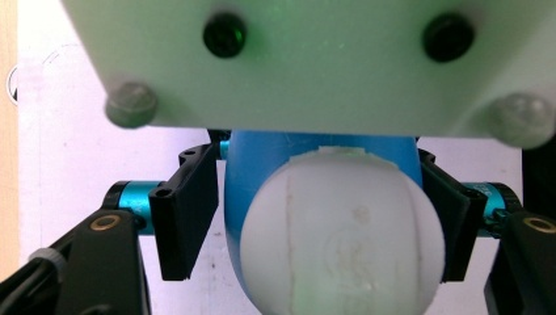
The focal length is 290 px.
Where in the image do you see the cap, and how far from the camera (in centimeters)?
(341, 242), 5.6 centimeters

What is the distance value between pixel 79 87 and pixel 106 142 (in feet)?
0.213

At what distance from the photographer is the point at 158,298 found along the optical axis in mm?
285

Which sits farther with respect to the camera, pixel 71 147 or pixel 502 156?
pixel 71 147

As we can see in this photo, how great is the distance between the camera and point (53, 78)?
29.4cm

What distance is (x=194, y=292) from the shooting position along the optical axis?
0.282m

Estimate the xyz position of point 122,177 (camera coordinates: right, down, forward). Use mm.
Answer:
(-158, 21, 289)

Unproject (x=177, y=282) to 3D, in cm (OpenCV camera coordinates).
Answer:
(-10.1, 12.5, 28.4)

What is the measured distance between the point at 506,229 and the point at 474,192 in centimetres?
1.5

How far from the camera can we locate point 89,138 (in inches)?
11.48

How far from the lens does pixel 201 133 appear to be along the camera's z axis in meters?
0.284

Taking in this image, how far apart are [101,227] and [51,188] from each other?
0.978 feet

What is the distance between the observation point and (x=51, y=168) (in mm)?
295

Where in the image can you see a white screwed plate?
(308, 59)

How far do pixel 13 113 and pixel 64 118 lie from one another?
0.270ft

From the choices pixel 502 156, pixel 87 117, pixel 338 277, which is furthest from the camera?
pixel 87 117

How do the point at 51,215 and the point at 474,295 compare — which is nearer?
the point at 474,295

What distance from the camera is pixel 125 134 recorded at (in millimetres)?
289

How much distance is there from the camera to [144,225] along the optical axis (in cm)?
8.1
